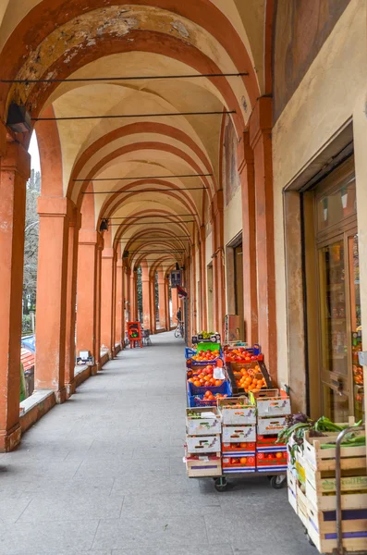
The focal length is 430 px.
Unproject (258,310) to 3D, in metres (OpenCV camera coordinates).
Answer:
(1.07, 0.47, 6.18)

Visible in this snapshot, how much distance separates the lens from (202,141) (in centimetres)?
1013

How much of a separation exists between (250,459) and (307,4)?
4.44 metres

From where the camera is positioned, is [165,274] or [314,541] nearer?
[314,541]

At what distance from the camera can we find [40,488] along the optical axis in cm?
436

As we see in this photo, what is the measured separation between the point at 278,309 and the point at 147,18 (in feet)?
15.4

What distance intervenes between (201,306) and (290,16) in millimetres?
11087

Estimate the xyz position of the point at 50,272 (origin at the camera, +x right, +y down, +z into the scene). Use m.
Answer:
(-2.66, -0.10, 8.61)

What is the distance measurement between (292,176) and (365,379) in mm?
2460

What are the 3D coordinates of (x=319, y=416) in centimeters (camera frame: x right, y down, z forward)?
(152, 156, 482)

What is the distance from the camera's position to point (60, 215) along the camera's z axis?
8820mm

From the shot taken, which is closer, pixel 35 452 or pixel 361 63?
pixel 361 63

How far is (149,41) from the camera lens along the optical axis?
691 centimetres

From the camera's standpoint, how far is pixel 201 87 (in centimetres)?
861

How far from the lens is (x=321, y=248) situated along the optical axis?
4.77m

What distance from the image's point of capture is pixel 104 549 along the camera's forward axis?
10.3 feet

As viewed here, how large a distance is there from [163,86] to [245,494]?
7638 millimetres

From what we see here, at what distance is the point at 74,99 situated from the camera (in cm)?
841

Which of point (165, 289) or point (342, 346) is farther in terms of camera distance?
point (165, 289)

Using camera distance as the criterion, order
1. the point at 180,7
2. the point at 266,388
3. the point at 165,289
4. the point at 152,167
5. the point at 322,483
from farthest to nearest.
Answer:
the point at 165,289
the point at 152,167
the point at 180,7
the point at 266,388
the point at 322,483

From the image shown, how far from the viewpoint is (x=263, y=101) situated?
217 inches

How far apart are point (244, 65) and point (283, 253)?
280 centimetres

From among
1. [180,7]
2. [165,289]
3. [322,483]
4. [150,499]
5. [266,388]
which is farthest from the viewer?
[165,289]
